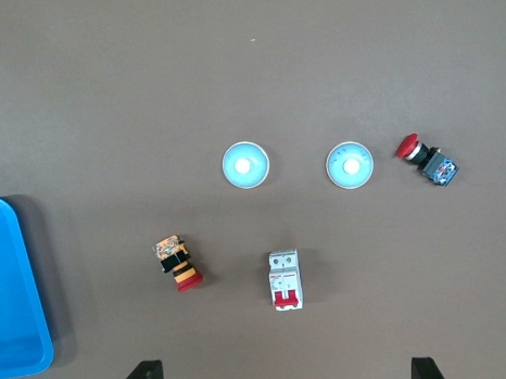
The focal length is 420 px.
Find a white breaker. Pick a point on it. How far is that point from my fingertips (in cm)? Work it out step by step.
Where the fingertips would meet: at (287, 366), depth: about 16.4 cm
White breaker: at (285, 274), depth: about 54.6 cm
Forward = object depth - fingertip depth = 54.6 - 16.4 = 38.2 cm
Right of the fingertips: about -2.8 cm
Down from the fingertips: about 1.9 cm
Distance = sqrt(forward^2 + right^2 + down^2) = sqrt(38.2^2 + (-2.8)^2 + 1.9^2) = 38.3 cm
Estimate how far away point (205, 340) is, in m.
0.625
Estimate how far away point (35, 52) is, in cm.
56.2
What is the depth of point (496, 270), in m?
0.605
